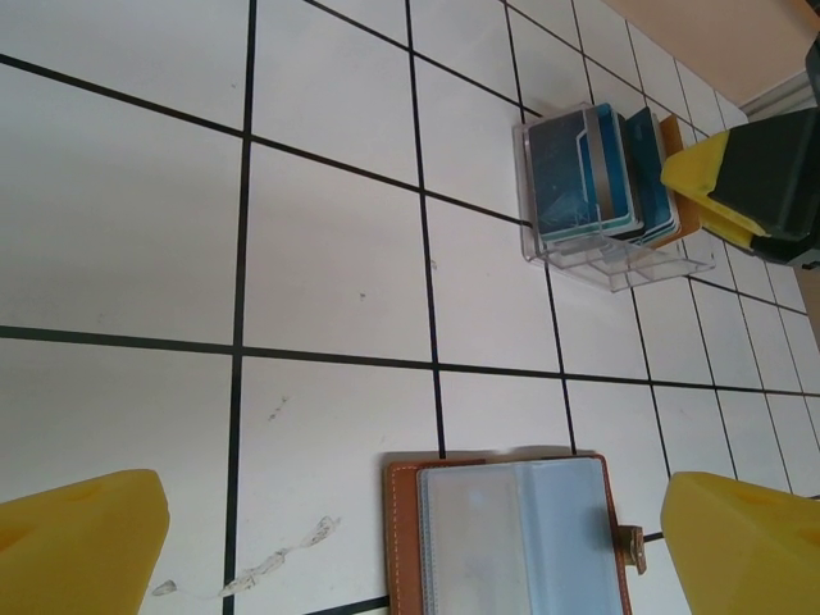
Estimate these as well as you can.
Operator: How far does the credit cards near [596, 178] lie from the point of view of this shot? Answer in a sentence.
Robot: The range from the camera to the credit cards near [596, 178] is 30.6cm.
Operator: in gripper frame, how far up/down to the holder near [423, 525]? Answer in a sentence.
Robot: The up/down offset of the holder near [423, 525] from the tool axis, in the gripper's frame, is 10.5cm down.
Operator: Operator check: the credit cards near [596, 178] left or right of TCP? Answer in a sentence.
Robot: Relative to the gripper, the credit cards near [596, 178] are on the right.
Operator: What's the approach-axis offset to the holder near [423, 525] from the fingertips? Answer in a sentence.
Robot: Projected onto the approach axis, the distance from the fingertips to the holder near [423, 525] comes to 8.3cm.
